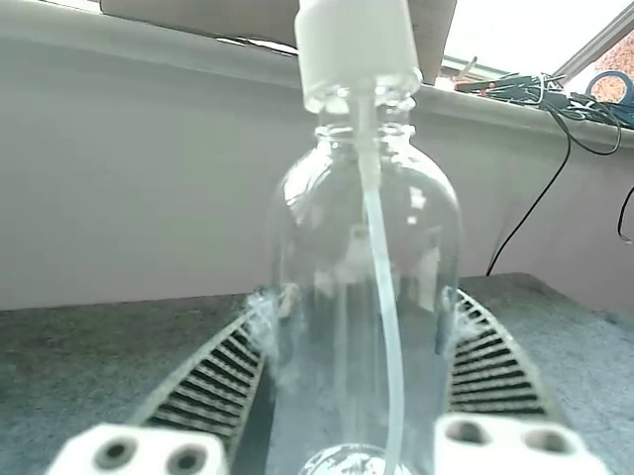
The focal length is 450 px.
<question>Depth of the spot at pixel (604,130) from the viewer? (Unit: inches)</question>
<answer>26</answer>
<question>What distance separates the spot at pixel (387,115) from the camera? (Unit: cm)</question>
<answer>10</answer>
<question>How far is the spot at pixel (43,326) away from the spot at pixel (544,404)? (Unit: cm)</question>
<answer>45</answer>
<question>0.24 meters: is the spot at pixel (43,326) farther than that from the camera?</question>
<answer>yes</answer>
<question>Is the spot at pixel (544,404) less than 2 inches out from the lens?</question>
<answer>no</answer>
